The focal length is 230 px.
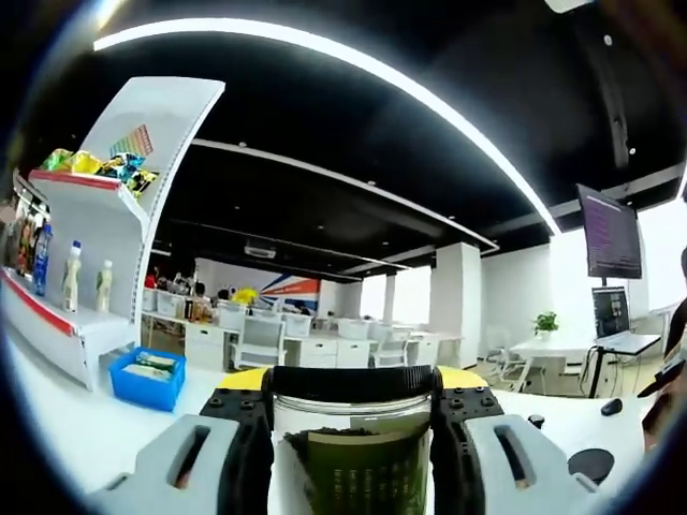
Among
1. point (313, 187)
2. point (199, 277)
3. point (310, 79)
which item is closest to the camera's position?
point (310, 79)

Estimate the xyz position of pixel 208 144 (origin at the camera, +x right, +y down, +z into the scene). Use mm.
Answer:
(-1689, -1391, 2027)

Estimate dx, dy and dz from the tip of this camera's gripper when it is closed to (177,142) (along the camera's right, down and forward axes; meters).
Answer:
(-0.732, -0.556, 0.520)

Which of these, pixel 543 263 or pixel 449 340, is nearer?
pixel 449 340

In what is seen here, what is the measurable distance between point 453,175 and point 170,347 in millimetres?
4676

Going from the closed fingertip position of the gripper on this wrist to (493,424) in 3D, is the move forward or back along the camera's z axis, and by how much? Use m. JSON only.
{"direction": "back", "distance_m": 0.079}

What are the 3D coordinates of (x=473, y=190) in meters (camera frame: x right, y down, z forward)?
(1.775, -1.036, 2.834)

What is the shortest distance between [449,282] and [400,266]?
1.476m

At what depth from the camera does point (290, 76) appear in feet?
4.794

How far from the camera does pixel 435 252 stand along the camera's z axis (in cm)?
499.4

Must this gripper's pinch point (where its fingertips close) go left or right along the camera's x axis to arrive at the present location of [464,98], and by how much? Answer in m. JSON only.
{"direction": "right", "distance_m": 1.038}

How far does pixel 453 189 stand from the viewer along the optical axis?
9.468 ft

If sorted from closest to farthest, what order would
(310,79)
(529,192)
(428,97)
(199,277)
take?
(428,97), (310,79), (529,192), (199,277)

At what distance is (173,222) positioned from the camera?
4047 millimetres

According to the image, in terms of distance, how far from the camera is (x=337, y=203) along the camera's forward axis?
3488mm

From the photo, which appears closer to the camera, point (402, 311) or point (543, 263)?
point (543, 263)

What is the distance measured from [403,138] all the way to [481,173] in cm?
119.5

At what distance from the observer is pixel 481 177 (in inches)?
100.30

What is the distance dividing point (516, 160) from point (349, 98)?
207.1 centimetres

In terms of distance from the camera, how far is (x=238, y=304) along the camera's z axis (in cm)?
194.1

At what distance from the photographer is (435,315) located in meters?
4.354

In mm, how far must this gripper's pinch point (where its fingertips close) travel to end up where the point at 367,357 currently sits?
2565

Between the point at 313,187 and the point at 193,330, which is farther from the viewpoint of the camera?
the point at 313,187

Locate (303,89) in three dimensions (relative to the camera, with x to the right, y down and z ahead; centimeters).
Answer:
(-44.5, -158.9, 161.5)

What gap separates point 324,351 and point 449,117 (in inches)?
97.79

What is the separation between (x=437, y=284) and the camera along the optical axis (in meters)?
4.520

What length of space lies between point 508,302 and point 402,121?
4.282m
